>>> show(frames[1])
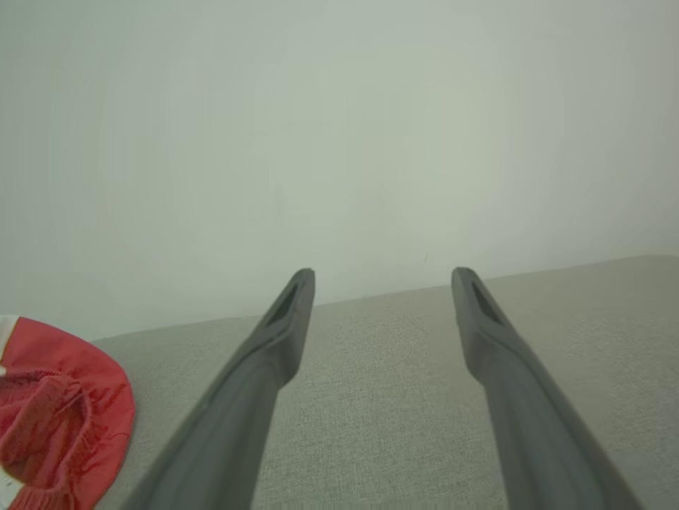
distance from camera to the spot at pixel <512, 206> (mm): 671
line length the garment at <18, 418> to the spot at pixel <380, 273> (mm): 548
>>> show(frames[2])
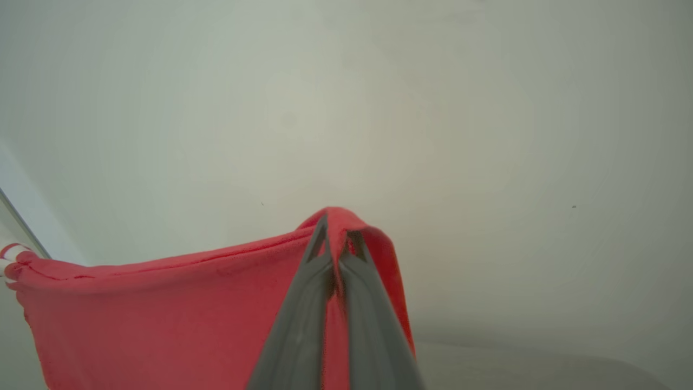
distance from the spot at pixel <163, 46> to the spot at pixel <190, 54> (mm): 74
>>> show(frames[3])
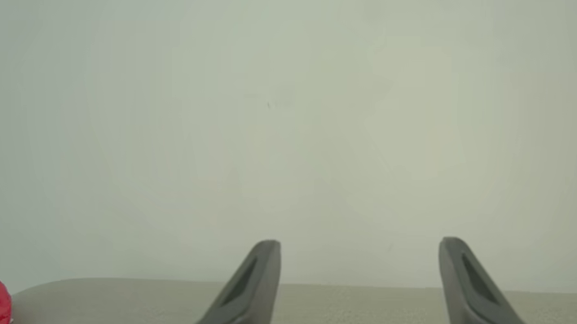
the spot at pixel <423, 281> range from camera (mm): 629
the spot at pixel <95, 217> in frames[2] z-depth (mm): 889
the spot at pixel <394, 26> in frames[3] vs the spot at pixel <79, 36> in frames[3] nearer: spot at pixel <394, 26> in frames[3]
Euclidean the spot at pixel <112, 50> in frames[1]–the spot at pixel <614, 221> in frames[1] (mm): 991
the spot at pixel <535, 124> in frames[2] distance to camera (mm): 376
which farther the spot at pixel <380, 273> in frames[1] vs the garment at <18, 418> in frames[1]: spot at pixel <380, 273> in frames[1]
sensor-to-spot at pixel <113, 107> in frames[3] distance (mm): 840
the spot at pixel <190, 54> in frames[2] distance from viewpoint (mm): 521
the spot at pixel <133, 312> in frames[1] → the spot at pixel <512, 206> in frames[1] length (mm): 767
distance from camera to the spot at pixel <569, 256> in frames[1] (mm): 710
